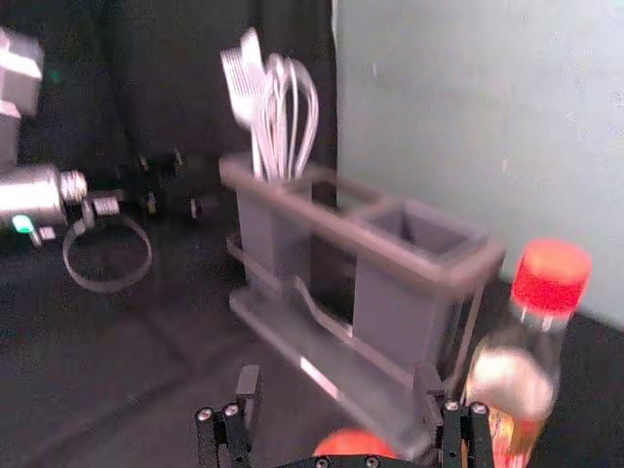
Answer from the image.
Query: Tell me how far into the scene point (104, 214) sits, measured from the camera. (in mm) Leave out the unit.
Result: 371
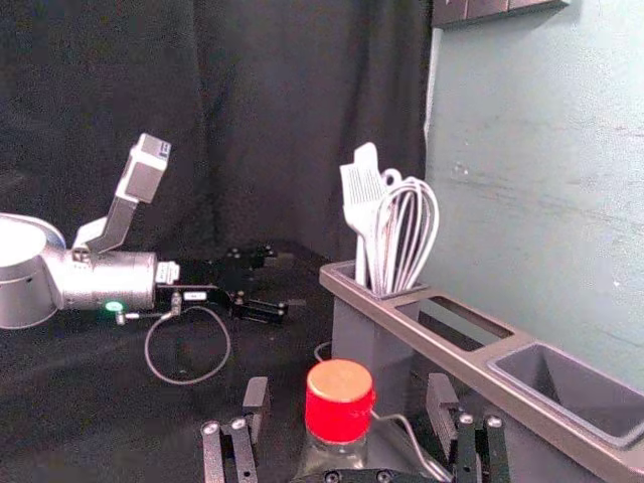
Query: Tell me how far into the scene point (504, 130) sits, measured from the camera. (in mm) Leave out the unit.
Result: 755
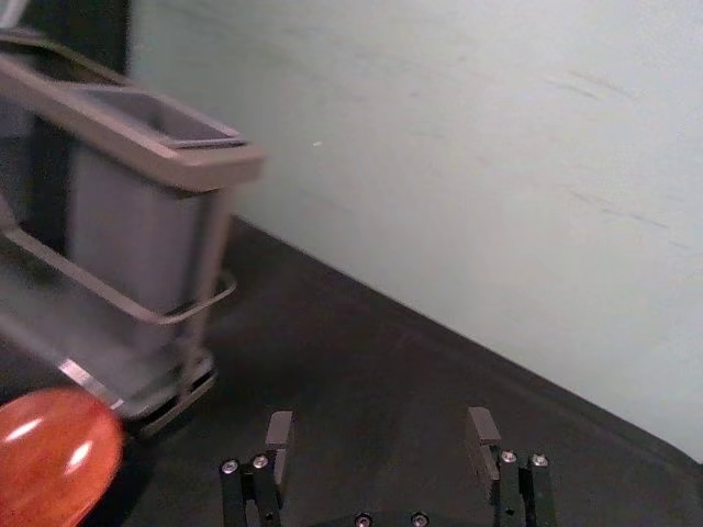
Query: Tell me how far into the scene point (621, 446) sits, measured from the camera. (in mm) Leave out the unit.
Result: 361
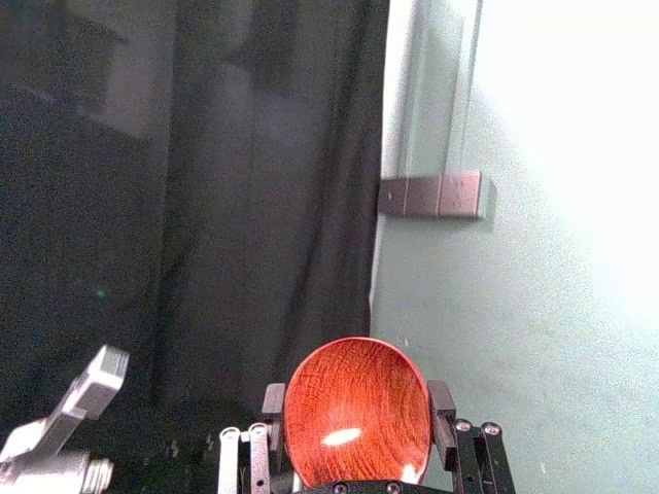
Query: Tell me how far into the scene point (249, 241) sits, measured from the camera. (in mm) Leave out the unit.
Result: 832
